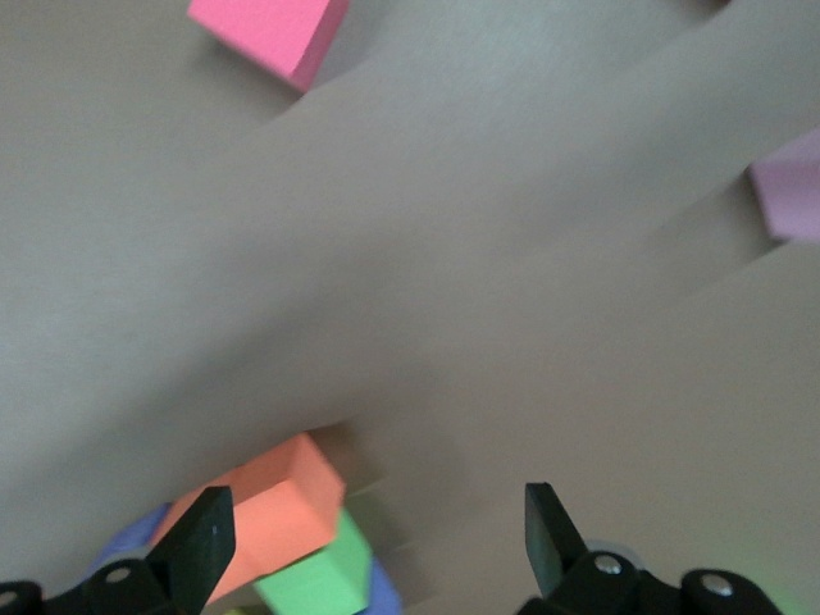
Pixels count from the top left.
Based on the wrist camera, what up or down move of the end effector aligns it with the green cube located at 328,582 (millimeters)? Answer: down: 159 millimetres
So how far away from us is the green cube located at 328,582 in this picture (millimeters)? Answer: approximately 355 millimetres
Is the fingertip distance to the purple block located at 784,176 shorter than 150 millimetres? Answer: no
gripper to the green cube located at 328,582: go left or go right? Answer: left
